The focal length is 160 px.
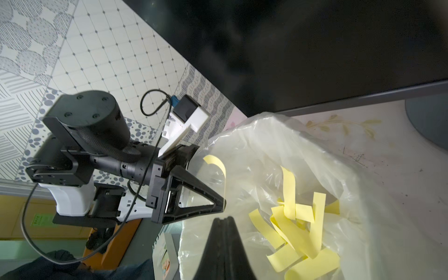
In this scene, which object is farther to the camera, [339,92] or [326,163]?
[339,92]

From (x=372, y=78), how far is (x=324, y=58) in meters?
0.054

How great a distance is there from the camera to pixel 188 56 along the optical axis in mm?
243

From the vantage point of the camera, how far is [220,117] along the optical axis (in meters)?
0.809

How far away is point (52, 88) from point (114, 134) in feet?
1.716

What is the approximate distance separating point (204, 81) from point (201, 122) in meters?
0.533

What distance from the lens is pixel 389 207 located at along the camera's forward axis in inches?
3.85

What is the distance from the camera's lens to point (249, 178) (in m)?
0.267

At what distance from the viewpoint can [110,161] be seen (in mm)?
227

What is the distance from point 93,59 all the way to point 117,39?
3.82 inches

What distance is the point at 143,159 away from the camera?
0.742 feet

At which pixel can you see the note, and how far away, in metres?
(218,163), 0.236 metres

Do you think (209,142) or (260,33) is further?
(209,142)

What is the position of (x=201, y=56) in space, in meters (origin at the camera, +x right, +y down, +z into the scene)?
(-0.030, -0.113, 0.234)

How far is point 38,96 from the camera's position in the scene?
48.6 centimetres

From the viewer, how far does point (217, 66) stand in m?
0.238

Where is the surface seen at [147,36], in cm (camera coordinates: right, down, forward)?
(-26.4, -33.7, 55.7)
